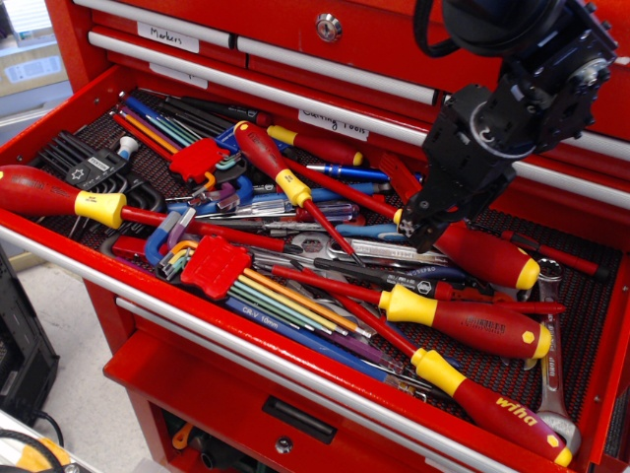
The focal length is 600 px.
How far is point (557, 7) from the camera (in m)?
0.209
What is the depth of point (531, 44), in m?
0.246
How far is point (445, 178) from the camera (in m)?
0.369
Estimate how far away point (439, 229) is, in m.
0.371
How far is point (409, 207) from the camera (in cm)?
37.8
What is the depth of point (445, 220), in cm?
37.7
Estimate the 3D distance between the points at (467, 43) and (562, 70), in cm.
6.2
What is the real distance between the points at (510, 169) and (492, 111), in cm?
8.4
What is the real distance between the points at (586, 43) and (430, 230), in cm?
15.0
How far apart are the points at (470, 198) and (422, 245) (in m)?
0.070
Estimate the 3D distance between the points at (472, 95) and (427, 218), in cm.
7.7
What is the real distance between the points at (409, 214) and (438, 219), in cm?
2.0
